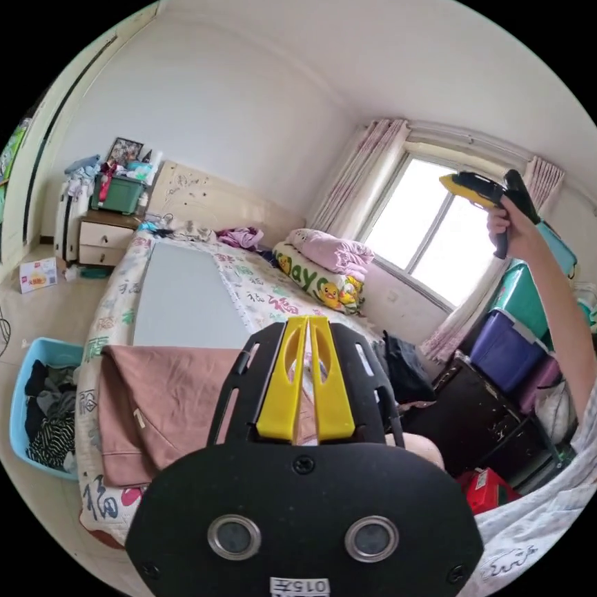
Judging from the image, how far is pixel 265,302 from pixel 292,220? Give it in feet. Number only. 6.1
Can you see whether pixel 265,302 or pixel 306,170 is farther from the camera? pixel 306,170
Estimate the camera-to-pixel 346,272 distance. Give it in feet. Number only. 5.3
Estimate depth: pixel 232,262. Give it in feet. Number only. 5.2
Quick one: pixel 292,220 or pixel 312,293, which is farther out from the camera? pixel 292,220
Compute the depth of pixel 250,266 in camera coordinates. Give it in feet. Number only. 5.6
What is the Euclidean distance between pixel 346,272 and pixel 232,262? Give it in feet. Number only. 3.2
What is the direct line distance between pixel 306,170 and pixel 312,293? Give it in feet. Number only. 6.1
